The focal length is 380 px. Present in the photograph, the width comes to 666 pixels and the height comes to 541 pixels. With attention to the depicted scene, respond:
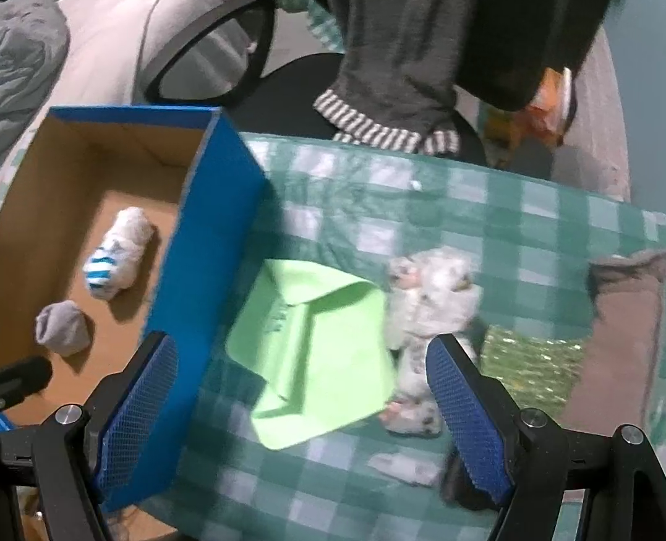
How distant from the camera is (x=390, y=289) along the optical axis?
302 millimetres

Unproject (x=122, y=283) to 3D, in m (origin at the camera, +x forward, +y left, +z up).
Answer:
(0.313, 0.191, -0.015)

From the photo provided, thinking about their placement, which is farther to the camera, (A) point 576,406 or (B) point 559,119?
(B) point 559,119

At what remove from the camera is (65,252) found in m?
0.35

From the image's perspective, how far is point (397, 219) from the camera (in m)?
0.32

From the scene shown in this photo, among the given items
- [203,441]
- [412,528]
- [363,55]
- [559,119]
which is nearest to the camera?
[412,528]

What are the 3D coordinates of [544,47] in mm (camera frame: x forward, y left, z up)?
(326, -244, 239)

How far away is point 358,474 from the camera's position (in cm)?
27.1

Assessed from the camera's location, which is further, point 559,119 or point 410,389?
point 559,119

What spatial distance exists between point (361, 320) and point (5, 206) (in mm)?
351

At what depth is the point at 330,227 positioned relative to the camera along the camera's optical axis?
324 mm

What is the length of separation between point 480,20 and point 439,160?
0.844 ft

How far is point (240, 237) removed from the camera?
319 mm

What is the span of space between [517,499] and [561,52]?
3.821ft

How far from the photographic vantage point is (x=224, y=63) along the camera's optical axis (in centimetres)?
109.7

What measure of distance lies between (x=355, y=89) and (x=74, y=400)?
60.8 cm

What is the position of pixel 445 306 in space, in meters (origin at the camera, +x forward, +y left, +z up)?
(0.252, -0.077, -0.025)

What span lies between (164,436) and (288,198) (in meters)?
0.23

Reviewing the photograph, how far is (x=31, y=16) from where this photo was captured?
0.74 metres

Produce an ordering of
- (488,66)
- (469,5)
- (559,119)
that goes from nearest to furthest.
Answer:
1. (469,5)
2. (488,66)
3. (559,119)

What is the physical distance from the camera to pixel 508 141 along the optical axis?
0.74 meters

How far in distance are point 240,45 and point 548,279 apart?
1.31m

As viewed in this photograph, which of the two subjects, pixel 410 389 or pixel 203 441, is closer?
pixel 410 389
